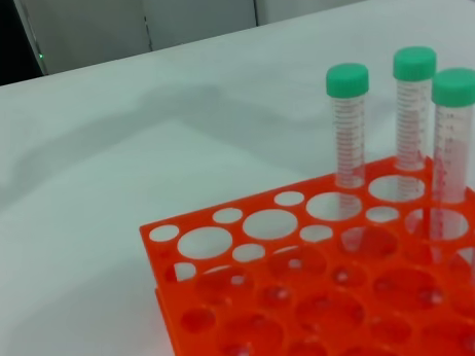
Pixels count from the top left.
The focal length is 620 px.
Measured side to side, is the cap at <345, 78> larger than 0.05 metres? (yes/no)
No
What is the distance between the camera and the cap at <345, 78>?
13.0 inches
